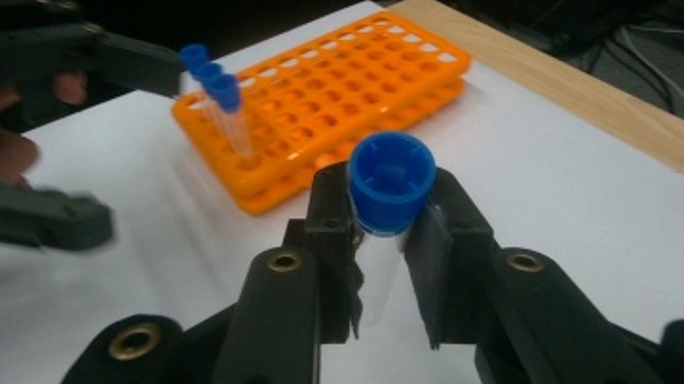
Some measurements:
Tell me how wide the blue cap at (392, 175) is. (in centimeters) ~1.6 centimeters
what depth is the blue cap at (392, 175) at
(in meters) ~0.088 meters
